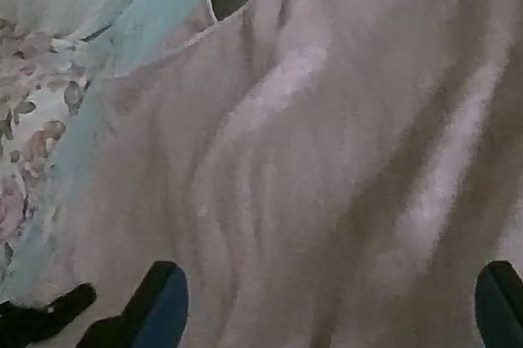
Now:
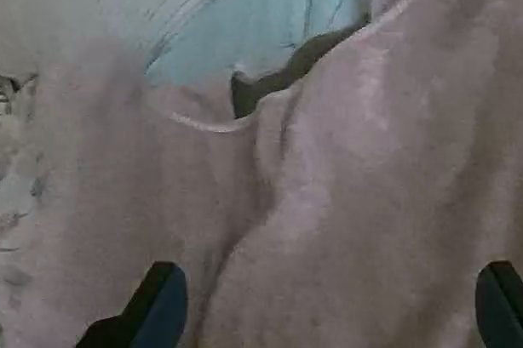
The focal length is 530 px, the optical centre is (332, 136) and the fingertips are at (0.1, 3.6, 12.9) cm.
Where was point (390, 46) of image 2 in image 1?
out of view
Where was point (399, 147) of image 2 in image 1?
out of view
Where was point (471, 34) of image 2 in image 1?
out of view
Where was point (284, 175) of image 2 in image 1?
[284, 37]
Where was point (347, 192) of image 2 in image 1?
[349, 42]
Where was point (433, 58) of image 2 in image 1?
out of view
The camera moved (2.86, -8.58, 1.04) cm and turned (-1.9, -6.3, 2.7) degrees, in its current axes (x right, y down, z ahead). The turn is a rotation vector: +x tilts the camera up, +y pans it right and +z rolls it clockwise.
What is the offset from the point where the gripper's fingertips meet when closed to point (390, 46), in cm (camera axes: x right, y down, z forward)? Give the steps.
In image 1: out of view, so can't triangulate
Depth ≈ 26.6 cm
Right of the camera = (x - centre x) * depth / focal length = (390 - 332) * 26.6 / 530 = 2.9 cm
Down from the camera = (y - centre y) * depth / focal length = (46 - 136) * 26.6 / 530 = -4.5 cm
Offset = (right, down, depth) - fingertips = (2.9, -4.5, 26.6) - (0.1, 3.6, 12.9) = (2.8, -8.1, 13.7) cm
Between the fingers? no
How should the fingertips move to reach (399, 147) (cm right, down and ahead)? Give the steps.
In image 1: out of view, so can't triangulate
Depth ≈ 23.7 cm
Right of the camera = (x - centre x) * depth / focal length = (399 - 332) * 23.7 / 530 = 3.0 cm
Down from the camera = (y - centre y) * depth / focal length = (147 - 136) * 23.7 / 530 = 0.5 cm
Offset = (right, down, depth) - fingertips = (3.0, 0.5, 23.7) - (0.1, 3.6, 12.9) = (2.9, -3.1, 10.8) cm
Between the fingers? no
